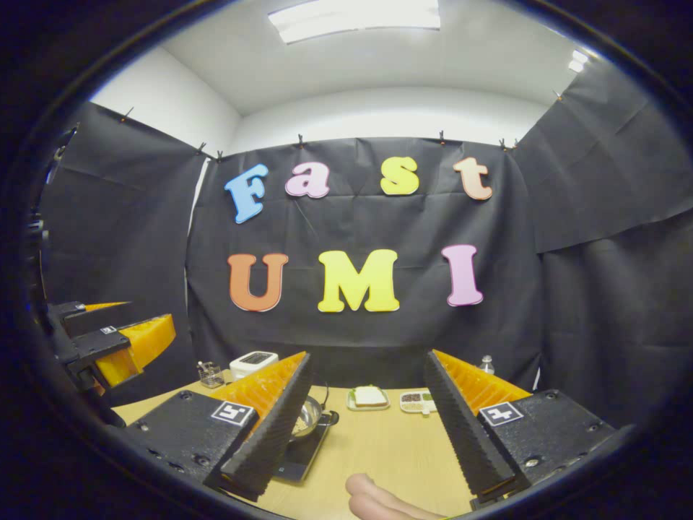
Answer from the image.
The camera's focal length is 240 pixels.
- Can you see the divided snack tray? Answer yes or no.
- Yes
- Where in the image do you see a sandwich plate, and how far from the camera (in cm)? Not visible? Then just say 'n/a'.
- (x=369, y=397), 66.3 cm
